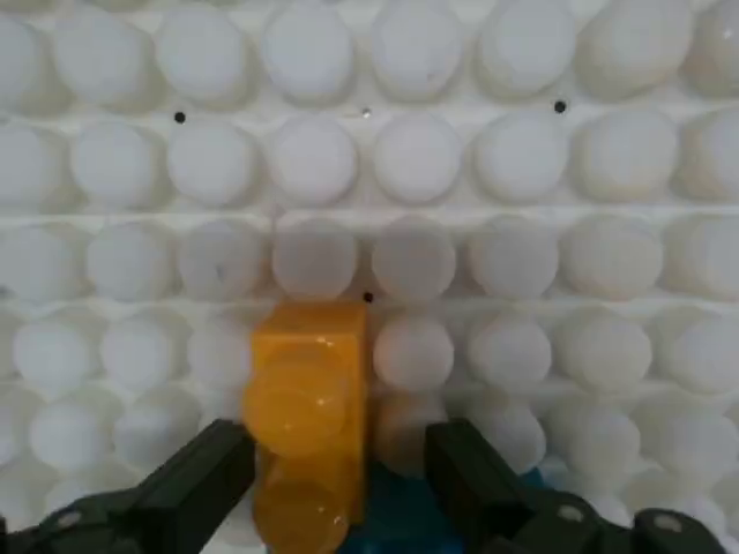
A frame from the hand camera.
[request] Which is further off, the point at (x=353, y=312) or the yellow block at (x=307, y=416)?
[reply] The point at (x=353, y=312)
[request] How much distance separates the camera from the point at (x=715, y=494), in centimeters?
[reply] 15.7 centimeters
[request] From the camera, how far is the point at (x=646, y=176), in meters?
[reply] 0.130 meters
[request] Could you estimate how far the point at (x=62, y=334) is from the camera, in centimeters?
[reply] 15.4 centimeters
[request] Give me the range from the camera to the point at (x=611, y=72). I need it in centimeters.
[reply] 12.7 centimeters
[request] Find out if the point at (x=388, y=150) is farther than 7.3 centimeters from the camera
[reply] Yes
